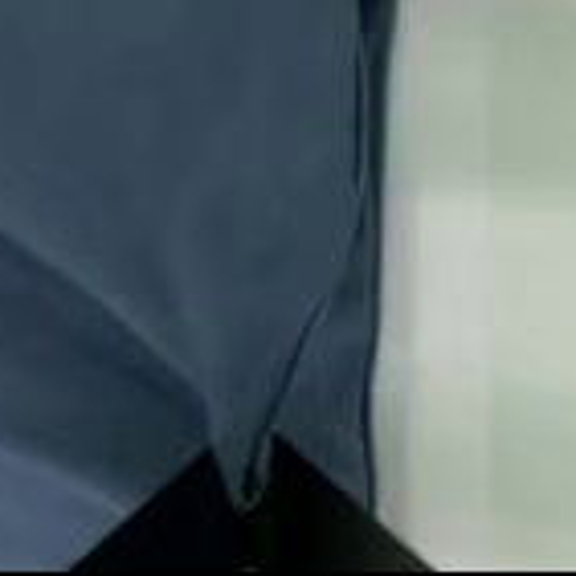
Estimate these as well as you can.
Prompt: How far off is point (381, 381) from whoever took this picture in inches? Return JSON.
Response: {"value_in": 9.3}

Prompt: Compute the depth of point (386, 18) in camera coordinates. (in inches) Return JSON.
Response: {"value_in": 7.6}

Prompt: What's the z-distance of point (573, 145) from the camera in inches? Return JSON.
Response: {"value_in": 7.5}

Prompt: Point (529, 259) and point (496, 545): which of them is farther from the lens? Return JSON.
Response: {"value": "point (496, 545)"}

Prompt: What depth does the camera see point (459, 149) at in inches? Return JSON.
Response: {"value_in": 7.9}

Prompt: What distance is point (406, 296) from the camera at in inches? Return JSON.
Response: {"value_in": 8.8}

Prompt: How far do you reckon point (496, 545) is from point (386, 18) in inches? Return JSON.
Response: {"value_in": 5.3}

